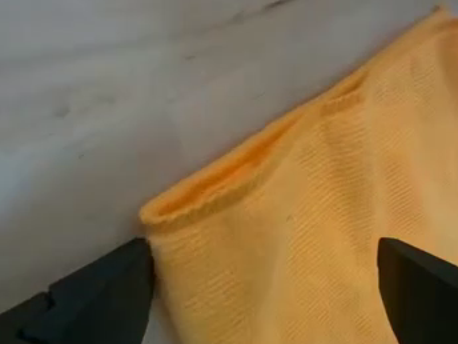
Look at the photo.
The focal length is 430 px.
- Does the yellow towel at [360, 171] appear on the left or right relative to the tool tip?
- right
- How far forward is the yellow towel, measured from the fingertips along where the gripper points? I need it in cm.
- 3.7cm
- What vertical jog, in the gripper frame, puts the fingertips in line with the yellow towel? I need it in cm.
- 1.0cm up
